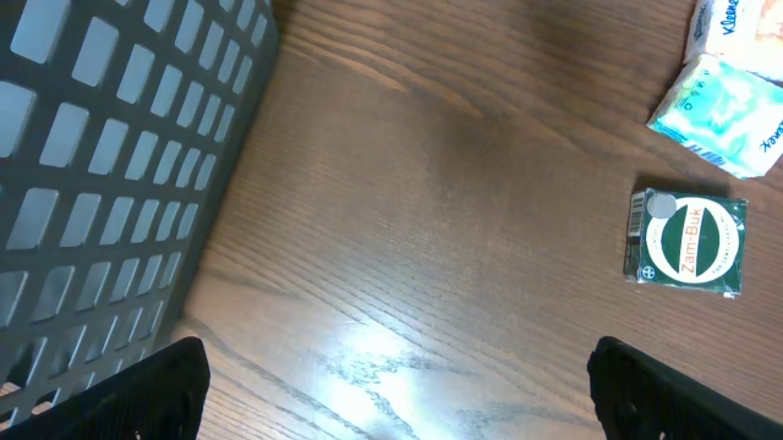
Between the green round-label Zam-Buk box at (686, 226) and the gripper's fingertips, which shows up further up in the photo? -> the green round-label Zam-Buk box at (686, 226)
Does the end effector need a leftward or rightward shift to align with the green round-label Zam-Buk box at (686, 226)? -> right
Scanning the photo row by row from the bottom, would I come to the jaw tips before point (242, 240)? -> yes
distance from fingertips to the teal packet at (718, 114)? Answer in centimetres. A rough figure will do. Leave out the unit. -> 28
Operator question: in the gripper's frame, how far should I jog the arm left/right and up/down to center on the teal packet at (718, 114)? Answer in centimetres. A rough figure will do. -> 21 right, 2 up
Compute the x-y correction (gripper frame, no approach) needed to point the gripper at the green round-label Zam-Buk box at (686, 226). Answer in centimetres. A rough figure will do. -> 19 right, 4 down
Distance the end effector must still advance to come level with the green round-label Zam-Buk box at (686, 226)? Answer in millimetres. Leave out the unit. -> 159
